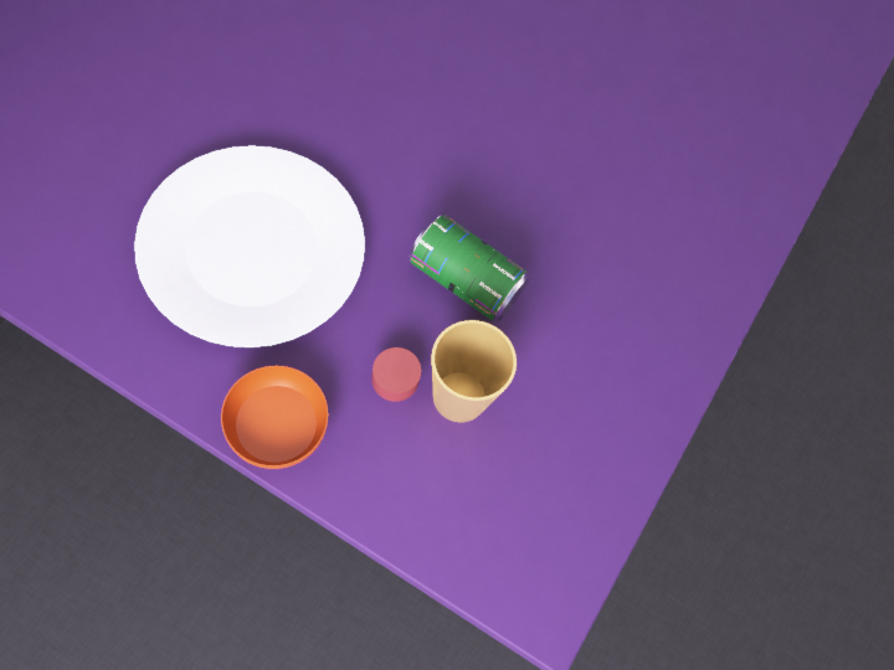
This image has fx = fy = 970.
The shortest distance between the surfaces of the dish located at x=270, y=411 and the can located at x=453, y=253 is 17.5 cm.
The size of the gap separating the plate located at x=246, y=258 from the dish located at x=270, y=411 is 3.2 cm.
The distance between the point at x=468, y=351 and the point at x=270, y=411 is 21.7 cm.
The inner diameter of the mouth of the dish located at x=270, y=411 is 10.4 cm.
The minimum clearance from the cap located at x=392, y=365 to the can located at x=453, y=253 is 8.5 cm.
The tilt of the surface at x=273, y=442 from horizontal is 0°.
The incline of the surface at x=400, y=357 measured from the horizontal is 0°.
